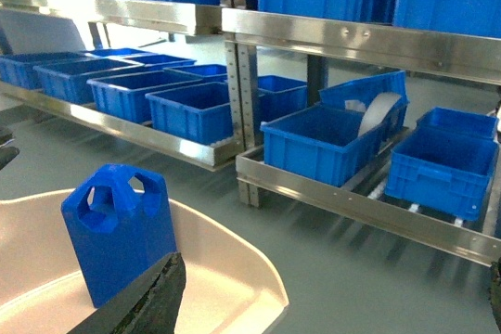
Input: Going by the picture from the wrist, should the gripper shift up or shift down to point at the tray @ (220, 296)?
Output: down
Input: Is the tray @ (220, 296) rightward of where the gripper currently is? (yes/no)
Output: No
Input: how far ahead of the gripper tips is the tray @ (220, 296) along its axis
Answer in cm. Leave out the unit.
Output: 10.2
